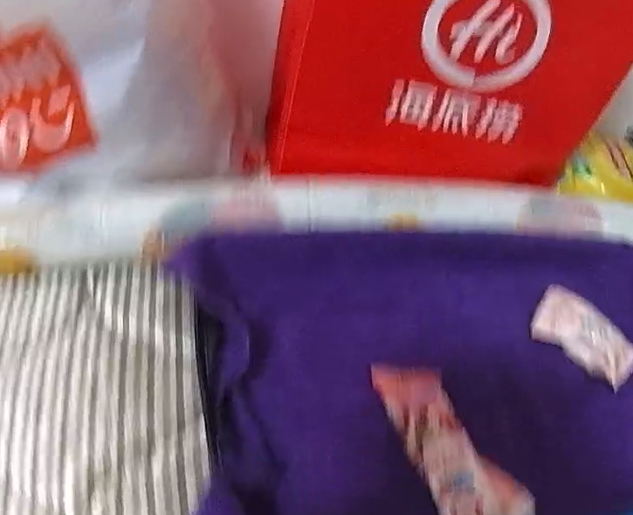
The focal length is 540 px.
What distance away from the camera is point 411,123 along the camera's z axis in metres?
0.363

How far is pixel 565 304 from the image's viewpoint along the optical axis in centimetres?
34.2

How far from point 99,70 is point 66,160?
0.059 m

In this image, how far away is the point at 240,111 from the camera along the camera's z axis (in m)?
0.394

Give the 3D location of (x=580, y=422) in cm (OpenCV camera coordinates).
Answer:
(15.6, 9.5, 27.9)

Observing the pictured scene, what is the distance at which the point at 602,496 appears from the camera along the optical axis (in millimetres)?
243

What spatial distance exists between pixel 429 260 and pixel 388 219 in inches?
1.54

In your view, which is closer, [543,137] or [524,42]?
[524,42]

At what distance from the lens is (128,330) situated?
297 mm

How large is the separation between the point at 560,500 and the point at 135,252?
0.278 meters

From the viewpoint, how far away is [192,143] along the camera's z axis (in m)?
0.331

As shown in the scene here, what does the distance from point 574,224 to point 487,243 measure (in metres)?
0.082

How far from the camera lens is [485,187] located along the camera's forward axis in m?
0.371

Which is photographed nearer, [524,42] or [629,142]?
[524,42]

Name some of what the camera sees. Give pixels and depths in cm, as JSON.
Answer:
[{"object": "long red-pink wrapper", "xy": [449, 462], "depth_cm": 21.1}]

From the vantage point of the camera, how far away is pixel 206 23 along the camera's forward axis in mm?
316

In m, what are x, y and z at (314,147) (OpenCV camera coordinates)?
(-0.003, -0.077, 0.370)

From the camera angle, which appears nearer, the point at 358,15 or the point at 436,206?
the point at 358,15
